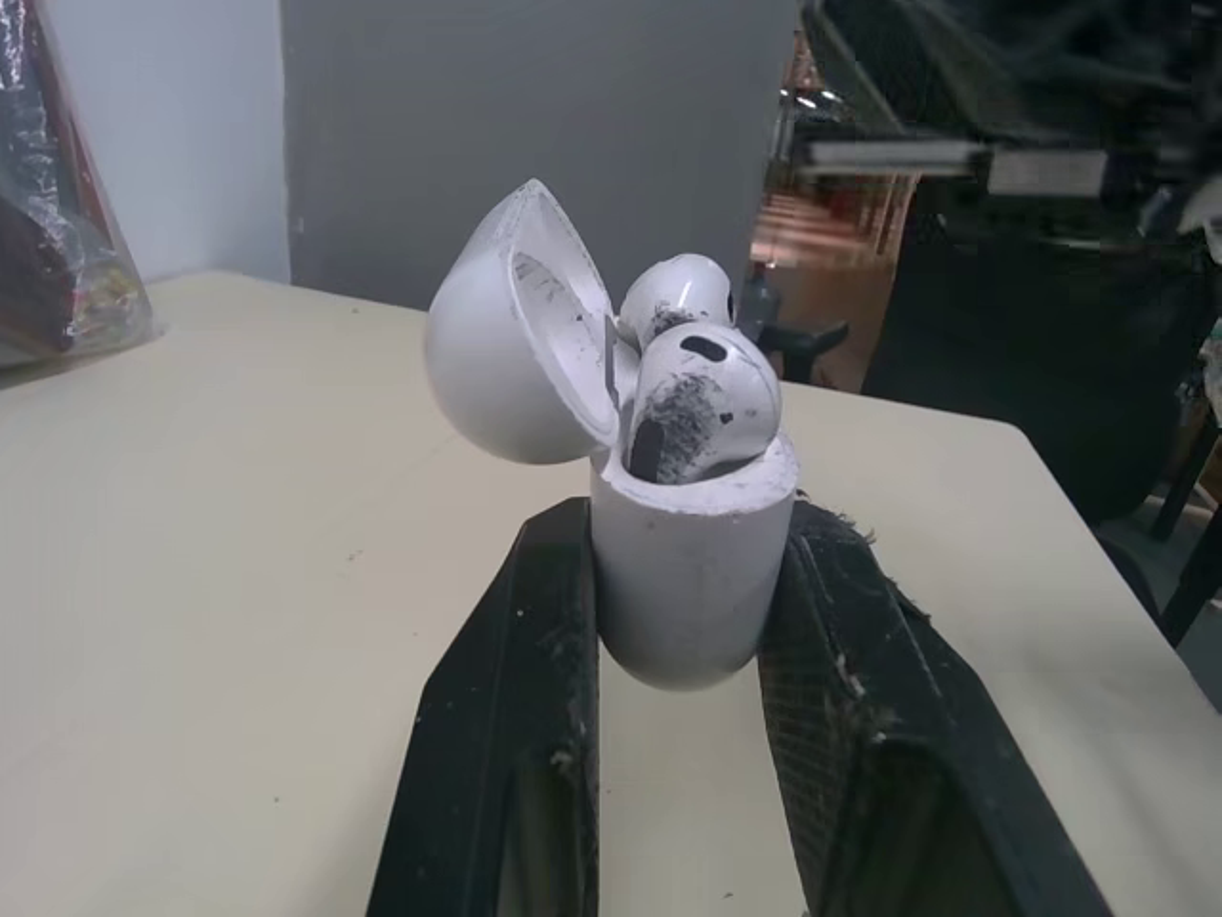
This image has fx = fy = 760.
Q: Can you estimate how wide the earbud at (707,415) actually is?
A: 1.4 centimeters.
